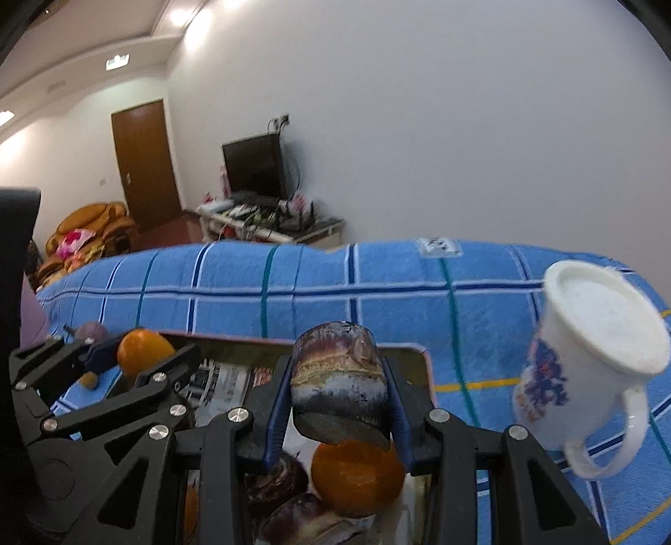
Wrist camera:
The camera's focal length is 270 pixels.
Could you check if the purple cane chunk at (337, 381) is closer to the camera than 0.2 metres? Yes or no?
yes

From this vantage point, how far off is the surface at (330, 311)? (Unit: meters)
0.211 metres

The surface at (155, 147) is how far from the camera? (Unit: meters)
3.205 metres

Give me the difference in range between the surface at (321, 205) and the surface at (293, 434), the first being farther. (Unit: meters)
1.476 metres

